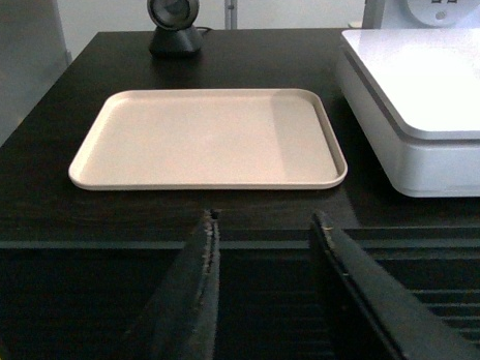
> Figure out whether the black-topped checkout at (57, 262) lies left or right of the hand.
left
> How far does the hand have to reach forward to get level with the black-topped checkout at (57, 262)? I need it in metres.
0.210 metres
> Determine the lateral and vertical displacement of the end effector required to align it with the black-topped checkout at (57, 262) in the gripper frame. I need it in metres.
left: 0.171 metres, down: 0.253 metres
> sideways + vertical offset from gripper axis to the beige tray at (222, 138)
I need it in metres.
left: 0.008 metres, down: 0.208 metres
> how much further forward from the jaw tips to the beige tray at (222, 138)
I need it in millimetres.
368 millimetres
